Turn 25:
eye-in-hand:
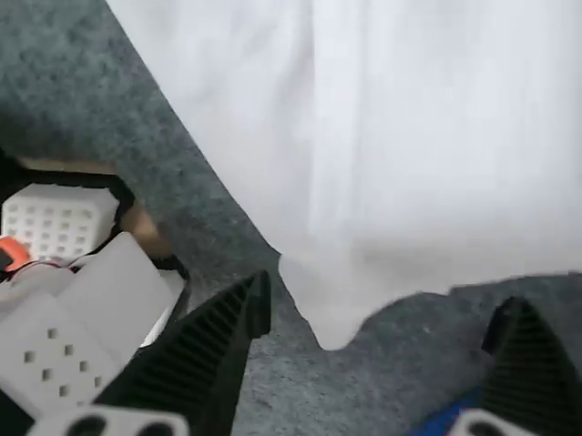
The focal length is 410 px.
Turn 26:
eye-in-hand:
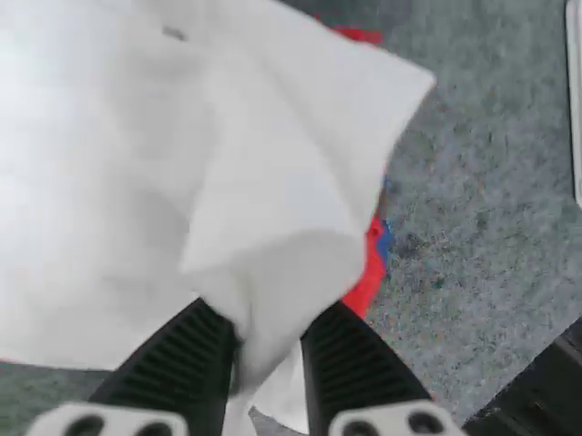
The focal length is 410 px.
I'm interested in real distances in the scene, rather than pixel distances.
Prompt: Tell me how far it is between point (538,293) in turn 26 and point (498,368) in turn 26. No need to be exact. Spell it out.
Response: five centimetres

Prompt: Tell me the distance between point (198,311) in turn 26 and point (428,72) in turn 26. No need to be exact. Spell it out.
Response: fifteen centimetres

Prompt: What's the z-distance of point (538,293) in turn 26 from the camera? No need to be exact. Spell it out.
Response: twenty-two centimetres

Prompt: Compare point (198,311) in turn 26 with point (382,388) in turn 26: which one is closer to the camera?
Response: point (382,388) in turn 26

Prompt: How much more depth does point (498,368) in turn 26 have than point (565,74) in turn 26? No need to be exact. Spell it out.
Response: four centimetres

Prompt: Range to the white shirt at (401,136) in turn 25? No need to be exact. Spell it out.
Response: sixteen centimetres

